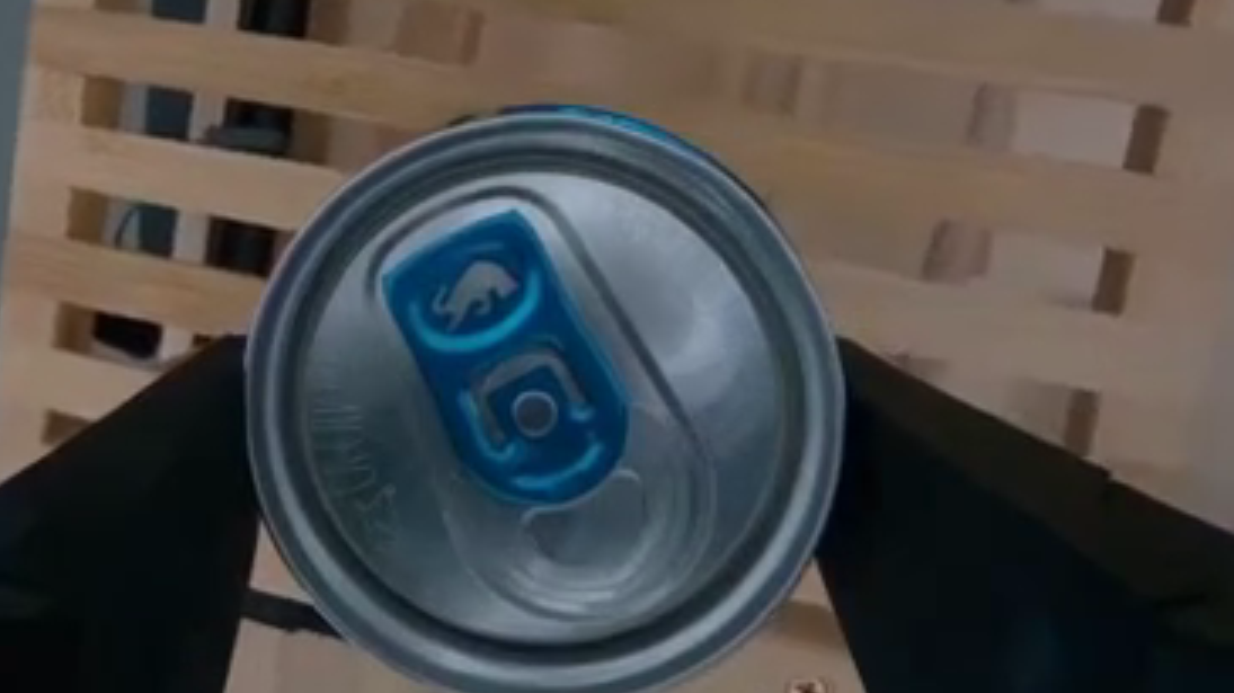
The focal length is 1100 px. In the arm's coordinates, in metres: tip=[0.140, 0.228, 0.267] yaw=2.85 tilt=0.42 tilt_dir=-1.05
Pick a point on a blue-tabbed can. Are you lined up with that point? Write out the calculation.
Blue-tabbed can: pixel (542, 403)
Going straight down, the gripper lands at: (557, 400)
Gap right in the image ≈ 0.002 m
Gap up in the image ≈ 0.003 m
Image right, in the arm's axes = (cos(yaw), sin(yaw)) = (cos(2.85), sin(2.85)) = (-0.958, 0.287)
Image up, in the arm's axes = (-sin(yaw), cos(yaw)) = (-0.287, -0.958)
Move = gap right × image right + gap up × image up = 0.002 × (-0.958, 0.287) + 0.003 × (-0.287, -0.958) = (-0.003, -0.002) m
Target = tip + move = (0.140, 0.228) + (-0.003, -0.002) = (0.137, 0.226) m
Length of the move = √((-0.003)² + (-0.002)²) = 0.004 m
Lined up (within 0.02 m)? 0.004 < 0.02, so yes
